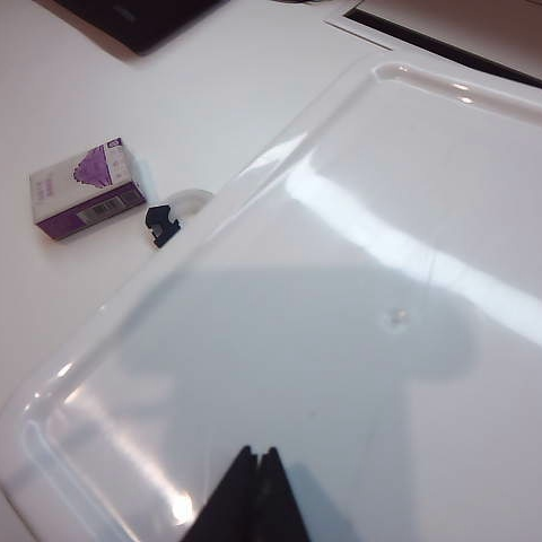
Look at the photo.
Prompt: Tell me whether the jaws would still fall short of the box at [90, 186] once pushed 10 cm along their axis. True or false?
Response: True.

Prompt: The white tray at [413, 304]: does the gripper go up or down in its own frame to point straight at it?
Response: Down.

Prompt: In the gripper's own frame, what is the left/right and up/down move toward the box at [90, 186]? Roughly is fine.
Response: Left 15 cm, down 6 cm.

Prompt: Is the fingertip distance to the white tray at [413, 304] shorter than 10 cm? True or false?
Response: False.

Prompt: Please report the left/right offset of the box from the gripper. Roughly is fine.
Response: Left 15 cm.

